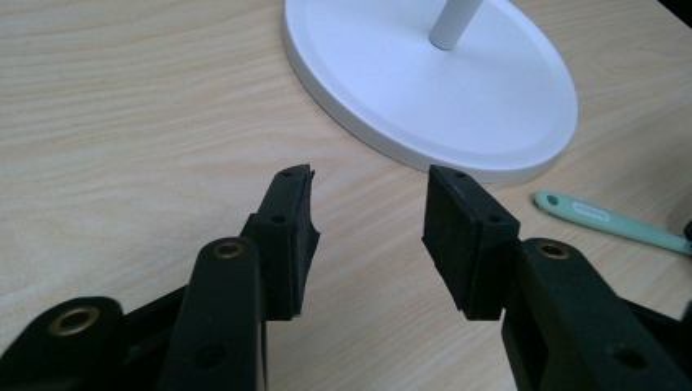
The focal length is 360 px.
Of the spot at (632, 62) and the spot at (410, 373), the one nearer the lens is the spot at (410, 373).
The distance from the camera to the spot at (434, 243) is 104mm.
The z-distance from the camera to the spot at (658, 240) is 208mm.
Along the camera's viewing axis, the spot at (80, 17) is 180mm out.
The distance from the spot at (434, 243) to the spot at (658, 240) is 191mm.
